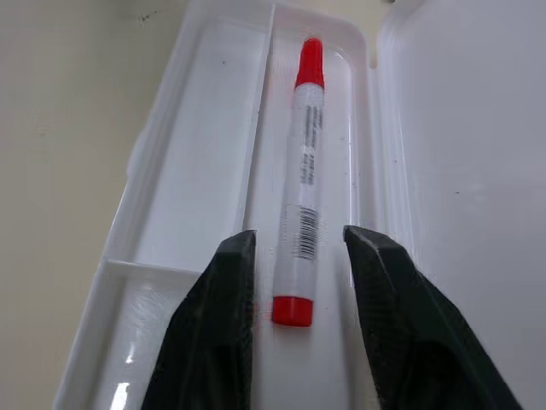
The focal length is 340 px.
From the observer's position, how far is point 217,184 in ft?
0.437

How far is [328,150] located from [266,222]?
4.6 centimetres

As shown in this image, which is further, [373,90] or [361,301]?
[373,90]

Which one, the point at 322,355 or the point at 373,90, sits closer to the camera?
the point at 322,355

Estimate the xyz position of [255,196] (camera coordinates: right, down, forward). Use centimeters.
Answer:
(-0.5, -0.3, 13.4)

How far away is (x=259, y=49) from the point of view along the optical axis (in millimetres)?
174

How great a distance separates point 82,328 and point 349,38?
185mm

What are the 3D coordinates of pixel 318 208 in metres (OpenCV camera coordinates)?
(0.020, 0.002, 0.134)

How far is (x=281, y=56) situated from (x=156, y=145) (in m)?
0.084

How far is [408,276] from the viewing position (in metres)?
0.069

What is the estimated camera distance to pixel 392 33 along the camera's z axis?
0.166 meters

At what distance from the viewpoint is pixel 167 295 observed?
0.362ft

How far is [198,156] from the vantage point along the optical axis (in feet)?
0.451

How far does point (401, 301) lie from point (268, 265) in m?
0.062

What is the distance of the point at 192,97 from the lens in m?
0.151

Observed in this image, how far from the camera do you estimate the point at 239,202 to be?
13.1 centimetres

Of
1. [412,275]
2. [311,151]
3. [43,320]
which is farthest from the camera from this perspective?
[311,151]

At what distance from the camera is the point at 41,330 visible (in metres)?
0.100

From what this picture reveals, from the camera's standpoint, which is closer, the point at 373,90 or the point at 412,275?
the point at 412,275

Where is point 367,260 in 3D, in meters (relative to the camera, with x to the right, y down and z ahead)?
(0.024, 0.013, 0.081)

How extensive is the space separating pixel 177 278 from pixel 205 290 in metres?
0.047

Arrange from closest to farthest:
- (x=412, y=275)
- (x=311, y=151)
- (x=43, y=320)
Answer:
(x=412, y=275)
(x=43, y=320)
(x=311, y=151)
